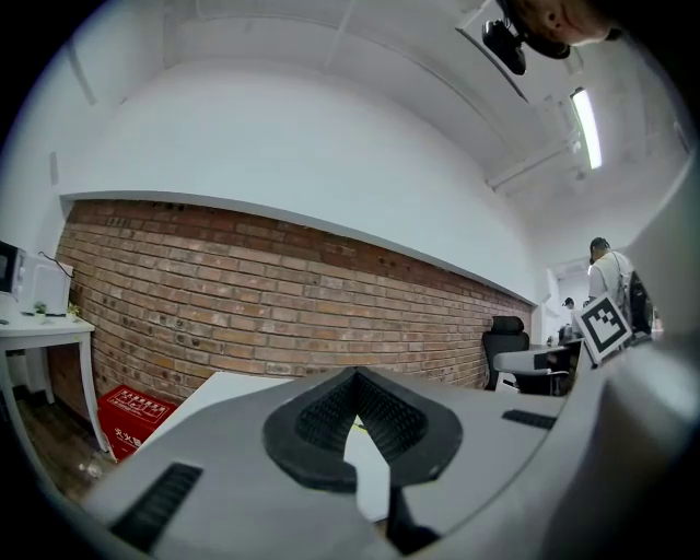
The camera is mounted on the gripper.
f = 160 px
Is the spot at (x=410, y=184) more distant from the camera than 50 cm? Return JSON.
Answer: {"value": true}
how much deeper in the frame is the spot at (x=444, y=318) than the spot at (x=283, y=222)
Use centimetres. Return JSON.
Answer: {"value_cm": 28.6}
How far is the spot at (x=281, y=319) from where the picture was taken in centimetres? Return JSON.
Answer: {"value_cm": 65.5}
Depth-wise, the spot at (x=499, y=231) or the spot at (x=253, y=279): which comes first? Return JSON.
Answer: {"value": "spot at (x=253, y=279)"}
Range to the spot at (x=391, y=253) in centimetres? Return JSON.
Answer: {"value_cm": 91.9}
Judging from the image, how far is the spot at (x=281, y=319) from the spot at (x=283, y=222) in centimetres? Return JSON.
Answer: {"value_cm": 44.7}
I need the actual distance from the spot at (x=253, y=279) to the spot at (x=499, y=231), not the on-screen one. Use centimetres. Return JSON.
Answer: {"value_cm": 221.6}
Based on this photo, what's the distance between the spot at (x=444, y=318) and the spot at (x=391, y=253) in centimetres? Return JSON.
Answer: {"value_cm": 58.2}
